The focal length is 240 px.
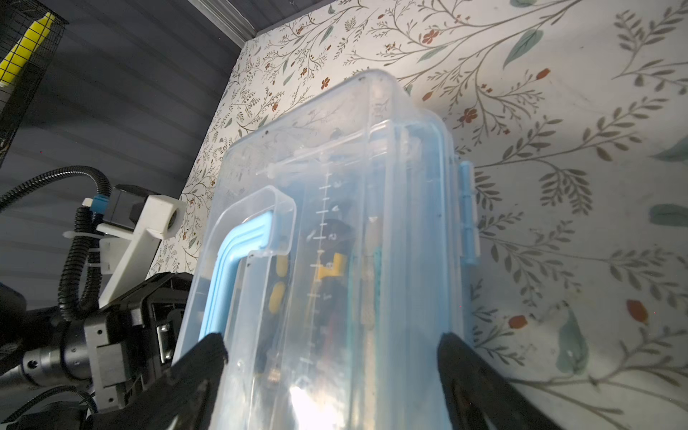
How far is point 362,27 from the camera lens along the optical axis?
328 mm

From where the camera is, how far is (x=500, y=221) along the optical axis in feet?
0.547

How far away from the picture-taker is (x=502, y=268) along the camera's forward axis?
0.159 m

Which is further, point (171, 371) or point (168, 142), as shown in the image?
point (168, 142)

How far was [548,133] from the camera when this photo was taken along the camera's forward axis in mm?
163

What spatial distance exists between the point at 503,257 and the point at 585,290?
0.129 ft

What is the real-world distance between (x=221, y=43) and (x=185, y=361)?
29.65 inches

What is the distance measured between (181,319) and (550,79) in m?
0.322

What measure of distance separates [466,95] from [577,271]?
0.146 m

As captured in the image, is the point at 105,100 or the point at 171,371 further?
the point at 105,100

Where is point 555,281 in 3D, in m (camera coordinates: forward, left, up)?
(0.141, -0.131, -0.040)

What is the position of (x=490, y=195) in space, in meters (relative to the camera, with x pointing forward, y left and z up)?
(0.175, -0.116, 0.010)

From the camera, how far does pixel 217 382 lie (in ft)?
0.285

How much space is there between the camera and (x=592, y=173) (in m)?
0.144

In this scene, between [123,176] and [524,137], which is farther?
[123,176]

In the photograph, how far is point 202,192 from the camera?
52.0 cm

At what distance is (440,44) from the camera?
0.239 meters

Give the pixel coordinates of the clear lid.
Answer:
(335, 167)
